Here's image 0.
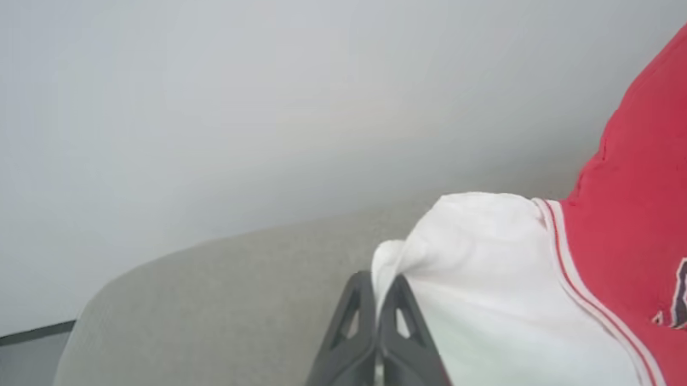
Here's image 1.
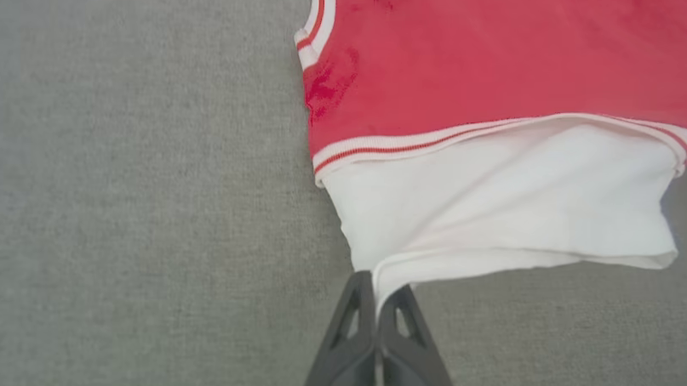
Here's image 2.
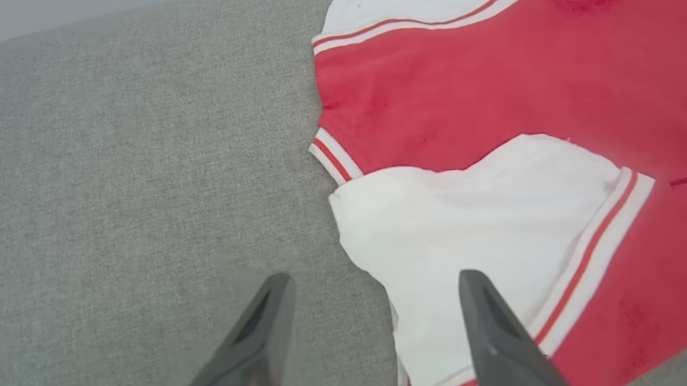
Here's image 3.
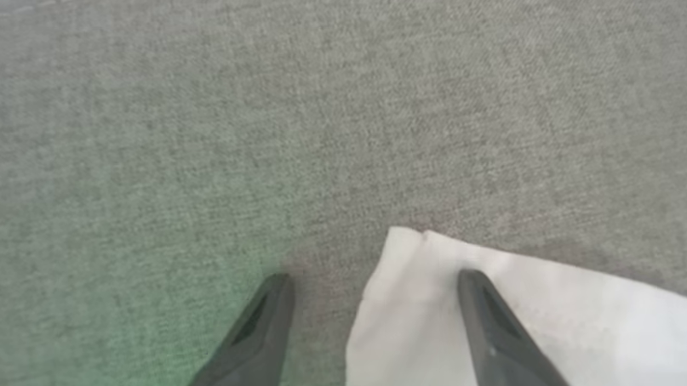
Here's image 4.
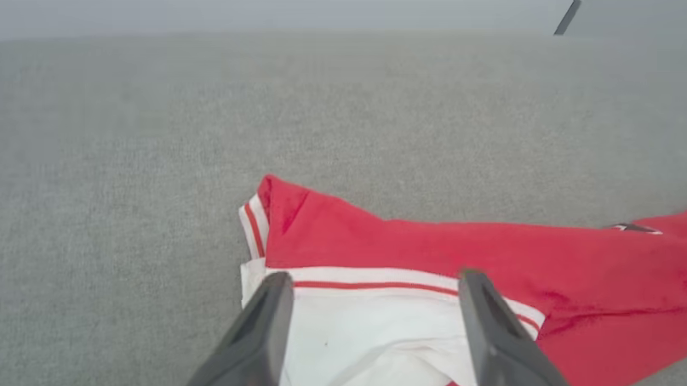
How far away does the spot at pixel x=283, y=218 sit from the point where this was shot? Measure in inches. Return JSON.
{"value_in": 9.4}
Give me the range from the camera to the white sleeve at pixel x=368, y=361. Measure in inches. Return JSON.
{"value_in": 8.5}
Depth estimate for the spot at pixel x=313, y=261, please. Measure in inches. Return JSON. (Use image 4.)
{"value_in": 9.1}
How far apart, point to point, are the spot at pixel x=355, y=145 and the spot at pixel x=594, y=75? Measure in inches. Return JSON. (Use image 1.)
{"value_in": 6.2}
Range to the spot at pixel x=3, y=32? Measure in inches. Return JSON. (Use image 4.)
{"value_in": 22.4}
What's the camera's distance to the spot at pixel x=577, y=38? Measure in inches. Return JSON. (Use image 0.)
{"value_in": 19.1}
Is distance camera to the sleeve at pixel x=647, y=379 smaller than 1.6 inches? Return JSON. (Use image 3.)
{"value": false}
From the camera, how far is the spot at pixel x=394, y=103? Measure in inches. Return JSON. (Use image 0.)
{"value_in": 22.1}
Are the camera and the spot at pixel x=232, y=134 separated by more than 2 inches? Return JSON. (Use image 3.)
{"value": true}
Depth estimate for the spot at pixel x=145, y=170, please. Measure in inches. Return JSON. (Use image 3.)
{"value_in": 4.2}
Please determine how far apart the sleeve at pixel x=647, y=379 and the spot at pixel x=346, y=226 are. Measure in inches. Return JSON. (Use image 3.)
{"value_in": 3.3}
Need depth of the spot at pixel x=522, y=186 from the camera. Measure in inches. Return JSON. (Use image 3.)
{"value_in": 4.1}
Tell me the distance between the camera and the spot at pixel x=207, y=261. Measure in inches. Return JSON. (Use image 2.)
{"value_in": 9.1}
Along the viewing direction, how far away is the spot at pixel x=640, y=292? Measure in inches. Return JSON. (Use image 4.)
{"value_in": 10.0}
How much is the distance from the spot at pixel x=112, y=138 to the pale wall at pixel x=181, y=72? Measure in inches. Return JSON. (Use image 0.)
{"value_in": 6.2}
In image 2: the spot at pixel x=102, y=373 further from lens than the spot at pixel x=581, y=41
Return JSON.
{"value": false}
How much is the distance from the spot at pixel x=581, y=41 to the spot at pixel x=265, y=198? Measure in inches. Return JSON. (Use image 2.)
{"value_in": 9.1}
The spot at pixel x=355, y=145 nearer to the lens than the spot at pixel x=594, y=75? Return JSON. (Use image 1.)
{"value": true}
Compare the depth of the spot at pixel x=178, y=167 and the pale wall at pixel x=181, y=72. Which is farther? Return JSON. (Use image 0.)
{"value": "spot at pixel x=178, y=167"}
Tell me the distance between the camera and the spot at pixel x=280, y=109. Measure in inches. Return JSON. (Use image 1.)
{"value_in": 9.2}
